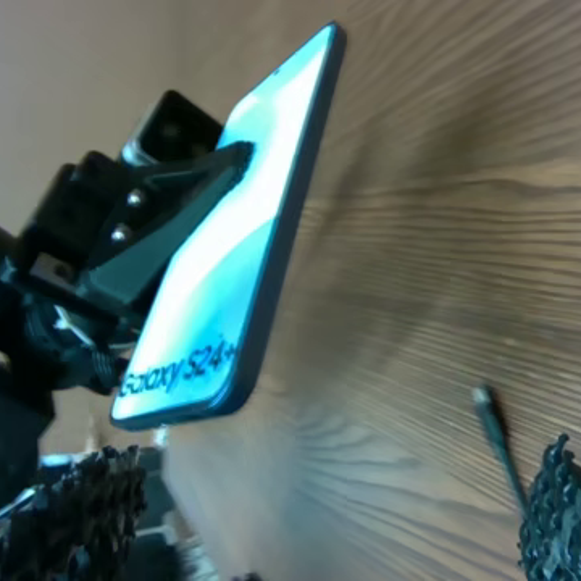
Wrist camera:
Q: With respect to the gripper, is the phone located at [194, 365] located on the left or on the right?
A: left
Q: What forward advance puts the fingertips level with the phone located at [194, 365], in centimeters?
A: 4.9 centimeters
